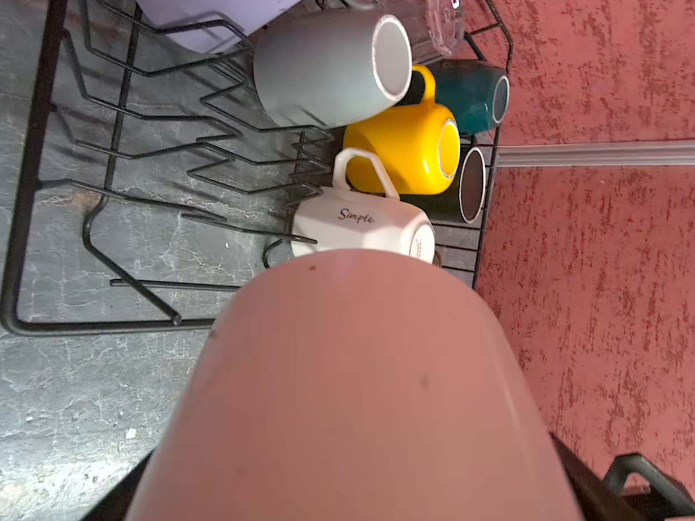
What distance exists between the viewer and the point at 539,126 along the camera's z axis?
0.74 metres

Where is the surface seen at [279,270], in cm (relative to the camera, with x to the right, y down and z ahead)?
(-1.5, 0.2, 8.7)

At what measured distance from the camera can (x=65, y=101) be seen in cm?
22.9

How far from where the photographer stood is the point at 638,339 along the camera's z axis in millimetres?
681

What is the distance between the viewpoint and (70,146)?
0.23 meters

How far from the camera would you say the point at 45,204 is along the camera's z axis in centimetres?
23.0

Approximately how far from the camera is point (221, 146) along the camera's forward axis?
0.31 metres

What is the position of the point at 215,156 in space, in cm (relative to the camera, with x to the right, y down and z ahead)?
(-10.6, -7.9, 30.6)

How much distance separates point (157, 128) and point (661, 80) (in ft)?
2.21

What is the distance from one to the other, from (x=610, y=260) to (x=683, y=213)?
13.9 centimetres

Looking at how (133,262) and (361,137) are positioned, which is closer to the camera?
(133,262)

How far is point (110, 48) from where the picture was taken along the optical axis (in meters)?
0.24

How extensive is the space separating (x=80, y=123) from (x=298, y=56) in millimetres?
145

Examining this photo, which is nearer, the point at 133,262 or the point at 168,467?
the point at 168,467

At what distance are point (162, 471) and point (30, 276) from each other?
22.7 centimetres

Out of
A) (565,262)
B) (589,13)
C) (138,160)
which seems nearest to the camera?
(138,160)

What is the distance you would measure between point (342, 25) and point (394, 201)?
12.7 centimetres

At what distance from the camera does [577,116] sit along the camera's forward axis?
67.8cm

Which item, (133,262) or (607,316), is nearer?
(133,262)

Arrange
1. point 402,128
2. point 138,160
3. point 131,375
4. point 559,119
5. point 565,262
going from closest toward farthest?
point 138,160 < point 131,375 < point 402,128 < point 559,119 < point 565,262

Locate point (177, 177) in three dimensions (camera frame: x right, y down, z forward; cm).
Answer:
(-12.7, -5.9, 28.6)

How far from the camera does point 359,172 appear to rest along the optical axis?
14.17 inches

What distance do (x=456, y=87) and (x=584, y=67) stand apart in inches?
11.70
